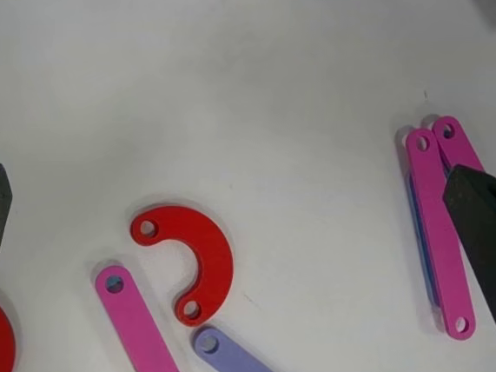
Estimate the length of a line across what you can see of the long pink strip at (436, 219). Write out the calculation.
Actual span ≈ 12.9 cm
Opposite edges: (419, 130), (461, 339)
Span in the image = √((461 - 419)² + (339 - 130)²) = 213 px
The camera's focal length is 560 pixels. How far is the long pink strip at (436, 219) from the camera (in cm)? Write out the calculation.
Depth = focal length · actual span / span in the image = 560 · 12.9 / 213 = 33.9 cm
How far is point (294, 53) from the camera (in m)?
0.34
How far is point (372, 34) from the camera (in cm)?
34.7
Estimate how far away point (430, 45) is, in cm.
35.5
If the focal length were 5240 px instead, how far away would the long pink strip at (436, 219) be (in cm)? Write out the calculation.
Depth = focal length · actual span / span in the image = 5240 · 12.9 / 213 = 317.4 cm
